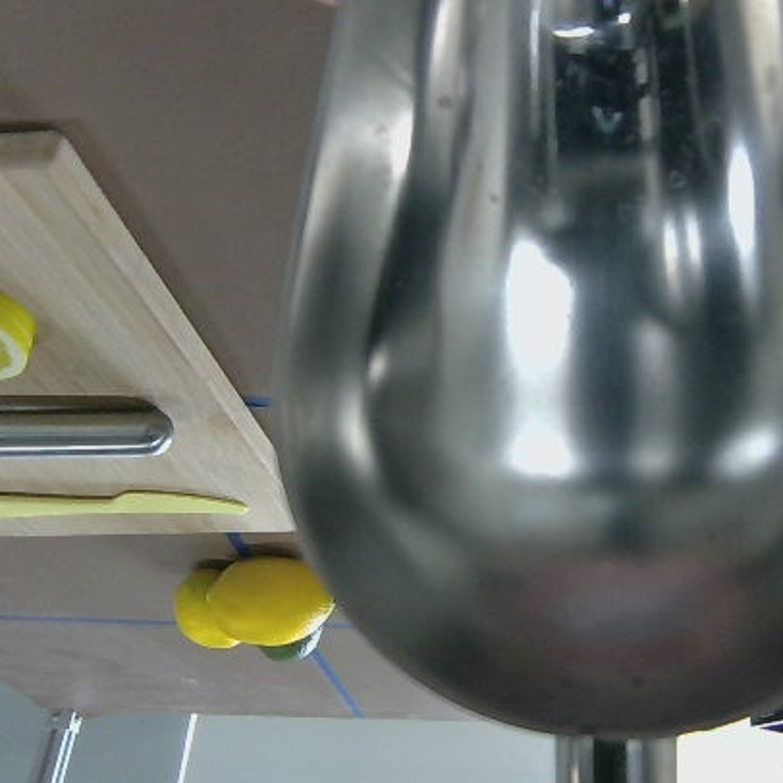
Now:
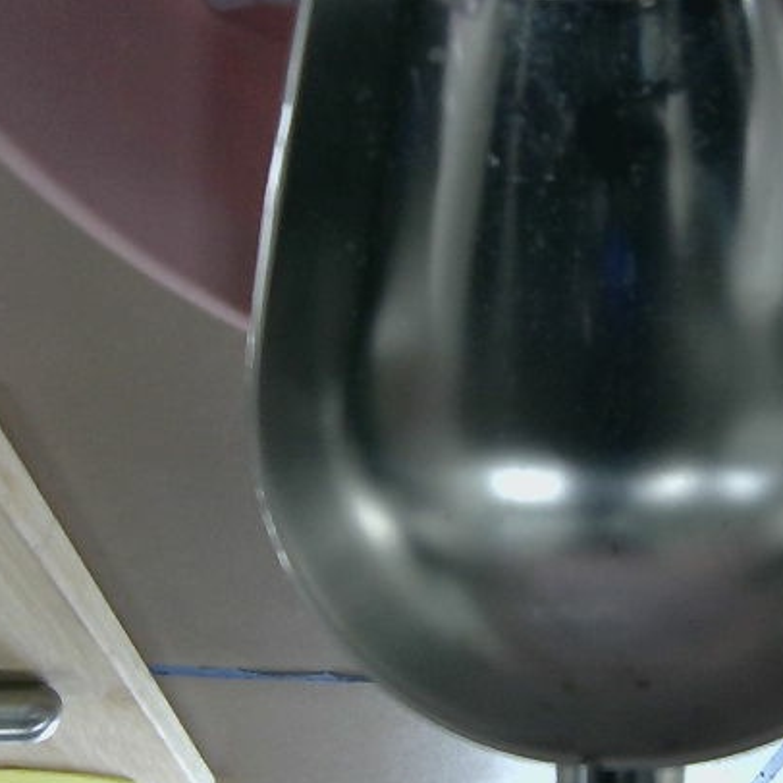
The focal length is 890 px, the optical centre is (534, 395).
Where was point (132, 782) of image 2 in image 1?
[243, 505]
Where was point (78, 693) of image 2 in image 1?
[185, 418]
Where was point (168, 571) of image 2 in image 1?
[245, 303]
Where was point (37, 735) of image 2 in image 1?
[155, 449]
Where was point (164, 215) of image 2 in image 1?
out of view
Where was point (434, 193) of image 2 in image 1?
out of view
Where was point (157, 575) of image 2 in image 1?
[236, 307]
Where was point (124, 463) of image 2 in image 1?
[191, 195]
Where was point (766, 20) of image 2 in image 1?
out of view
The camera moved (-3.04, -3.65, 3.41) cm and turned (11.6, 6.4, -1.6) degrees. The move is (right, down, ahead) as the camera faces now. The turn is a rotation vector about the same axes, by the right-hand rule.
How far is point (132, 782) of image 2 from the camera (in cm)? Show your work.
Match in image 1: (243, 505)
Lens distortion: small
With the camera's turn undone = (243, 505) rotated by (-11.6, -6.4, 1.6) degrees = (105, 695)
Disparity in y = 695 - 782 = -87 px
Pixels from centre = 695 - 395 = 300 px
Depth = (focal length * move down - pixels from centre * move ahead) / disparity = (890 * (-3.65) - 300 * 3.41) / (-87) = (-3248.5 - 1023) / (-87) = -4271.5 / (-87) = 49.1 cm
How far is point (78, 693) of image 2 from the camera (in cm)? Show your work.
Match in image 1: (185, 418)
Lens distortion: small
With the camera's turn undone = (185, 418) rotated by (-11.6, -6.4, 1.6) degrees = (50, 596)
Disparity in y = 596 - 693 = -97 px
Pixels from centre = 596 - 395 = 201 px
Depth = (focal length * move down - pixels from centre * move ahead) / disparity = (890 * (-3.65) - 201 * 3.41) / (-97) = (-3248.5 - 685.41) / (-97) = -3933.91 / (-97) = 40.6 cm
